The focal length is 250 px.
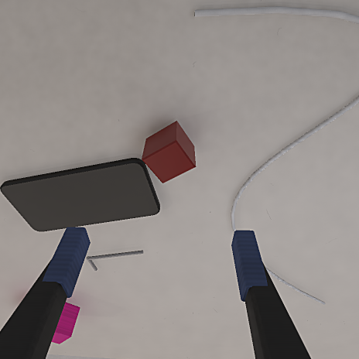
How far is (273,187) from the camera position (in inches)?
10.79

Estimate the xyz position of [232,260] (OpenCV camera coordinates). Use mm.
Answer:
(74, 113, 357)

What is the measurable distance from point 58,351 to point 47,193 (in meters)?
0.501

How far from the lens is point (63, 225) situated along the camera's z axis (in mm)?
301

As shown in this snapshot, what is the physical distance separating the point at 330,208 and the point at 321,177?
52mm

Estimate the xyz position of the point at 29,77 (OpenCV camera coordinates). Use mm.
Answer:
(-122, -82, 204)

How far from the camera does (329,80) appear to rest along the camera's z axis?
0.204m

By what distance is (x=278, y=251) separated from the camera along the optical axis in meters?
0.343

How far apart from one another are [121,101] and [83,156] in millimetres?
72

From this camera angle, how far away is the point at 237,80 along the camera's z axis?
0.204 m

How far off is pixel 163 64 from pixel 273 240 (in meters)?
0.252

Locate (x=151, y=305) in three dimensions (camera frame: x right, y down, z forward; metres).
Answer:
(-0.049, 0.219, 0.441)

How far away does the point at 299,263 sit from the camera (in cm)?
36.0

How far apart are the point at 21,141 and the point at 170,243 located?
20.5cm

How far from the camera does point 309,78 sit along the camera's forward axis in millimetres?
203

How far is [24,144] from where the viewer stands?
0.242 meters

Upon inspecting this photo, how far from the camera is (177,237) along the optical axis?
0.327 meters
